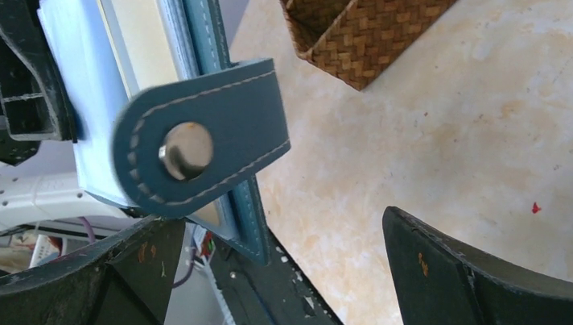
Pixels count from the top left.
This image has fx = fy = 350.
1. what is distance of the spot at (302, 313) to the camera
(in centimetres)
approximately 33.6 cm
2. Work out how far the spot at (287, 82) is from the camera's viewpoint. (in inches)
approximately 19.0 in
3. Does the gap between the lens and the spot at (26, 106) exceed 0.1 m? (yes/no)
yes
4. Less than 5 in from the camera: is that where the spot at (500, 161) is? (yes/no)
no
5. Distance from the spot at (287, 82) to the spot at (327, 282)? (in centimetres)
approximately 27.5 cm
